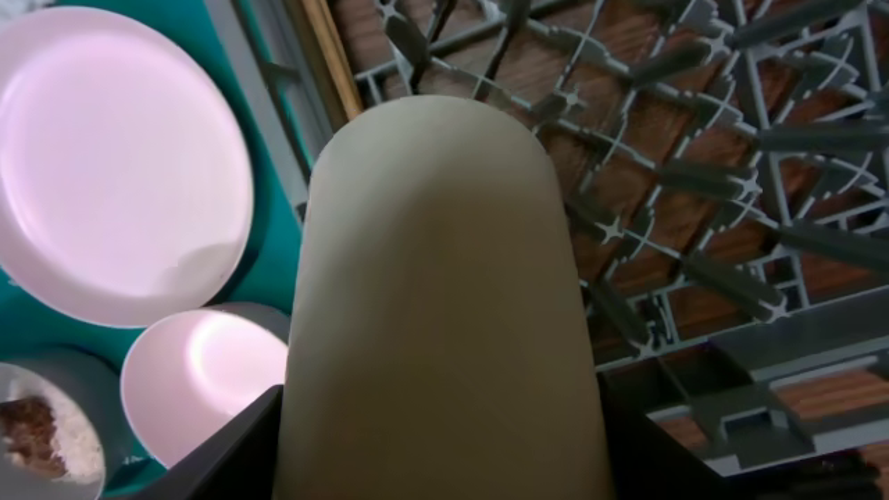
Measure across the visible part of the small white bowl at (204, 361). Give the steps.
Real size ≈ 11.0 cm
Edges: (129, 420), (275, 309)
Apparent size = √((275 - 129)² + (420 - 309)²) = 183 px
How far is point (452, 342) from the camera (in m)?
0.069
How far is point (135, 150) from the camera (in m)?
0.277
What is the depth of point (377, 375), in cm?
6.8
